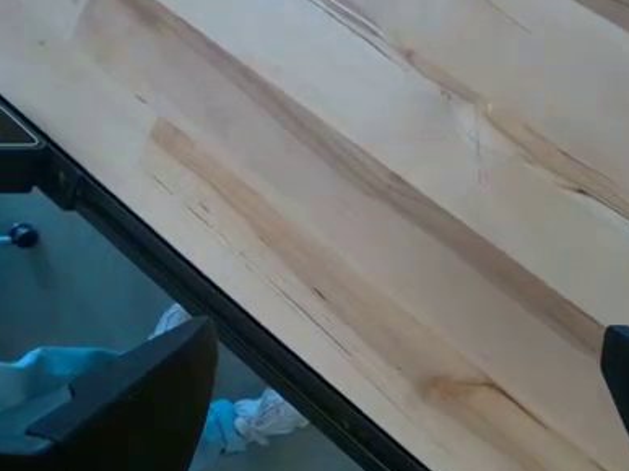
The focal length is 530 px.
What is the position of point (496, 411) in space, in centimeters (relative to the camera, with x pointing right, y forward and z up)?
(7.4, 20.6, -7.2)

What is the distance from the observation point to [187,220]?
26.8cm

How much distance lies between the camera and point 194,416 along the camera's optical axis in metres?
0.094

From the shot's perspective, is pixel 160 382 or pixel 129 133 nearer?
pixel 160 382

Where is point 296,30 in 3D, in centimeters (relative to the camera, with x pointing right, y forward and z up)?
(-0.7, 23.2, 8.8)

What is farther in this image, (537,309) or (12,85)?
(12,85)

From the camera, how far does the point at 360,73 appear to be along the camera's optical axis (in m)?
0.221

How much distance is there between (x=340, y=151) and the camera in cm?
22.8

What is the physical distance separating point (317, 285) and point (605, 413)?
0.128 metres

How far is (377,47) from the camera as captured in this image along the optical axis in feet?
0.709

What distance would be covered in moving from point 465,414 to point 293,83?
0.160 m

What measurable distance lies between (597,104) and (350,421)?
0.167 metres

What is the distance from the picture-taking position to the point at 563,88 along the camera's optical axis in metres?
0.185

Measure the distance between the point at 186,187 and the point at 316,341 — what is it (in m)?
0.099

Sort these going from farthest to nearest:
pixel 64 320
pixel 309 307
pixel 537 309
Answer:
pixel 64 320 → pixel 309 307 → pixel 537 309

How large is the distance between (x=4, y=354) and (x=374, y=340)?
1.738 metres

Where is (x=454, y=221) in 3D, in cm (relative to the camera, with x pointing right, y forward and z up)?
(5.7, 20.8, 0.5)

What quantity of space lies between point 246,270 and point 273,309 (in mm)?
23

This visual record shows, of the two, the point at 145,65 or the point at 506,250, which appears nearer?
the point at 506,250

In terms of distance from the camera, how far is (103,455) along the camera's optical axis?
2.69 inches

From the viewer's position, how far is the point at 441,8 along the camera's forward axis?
0.667 ft

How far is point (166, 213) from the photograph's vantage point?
0.896 ft

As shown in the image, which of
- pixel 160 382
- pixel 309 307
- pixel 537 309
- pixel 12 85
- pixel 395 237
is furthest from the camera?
pixel 12 85
